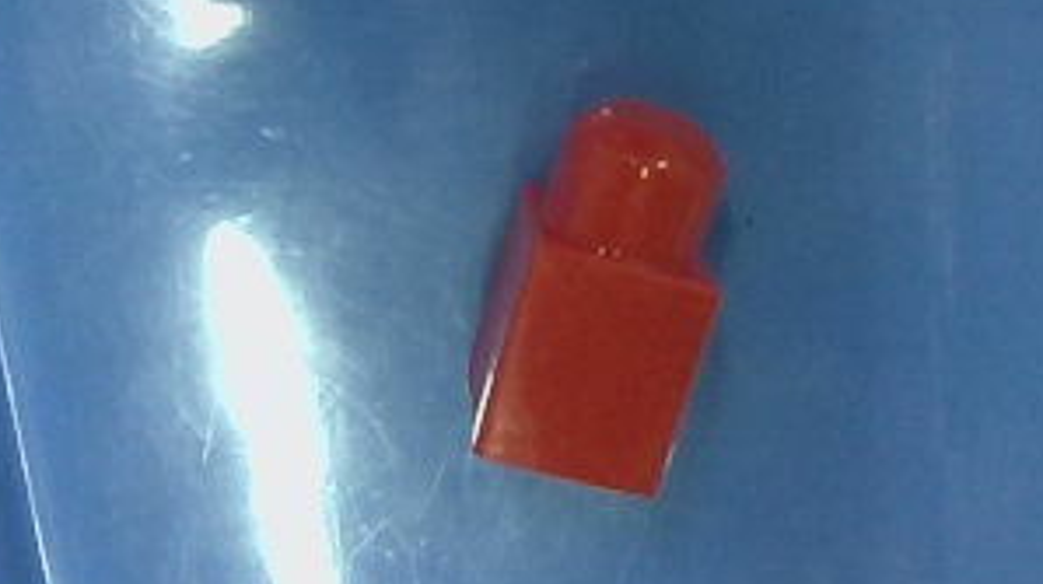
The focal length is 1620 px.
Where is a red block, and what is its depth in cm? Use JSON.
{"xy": [600, 295], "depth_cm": 24.9}
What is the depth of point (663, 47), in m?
0.272
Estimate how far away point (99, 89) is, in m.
0.267
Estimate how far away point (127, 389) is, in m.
0.282
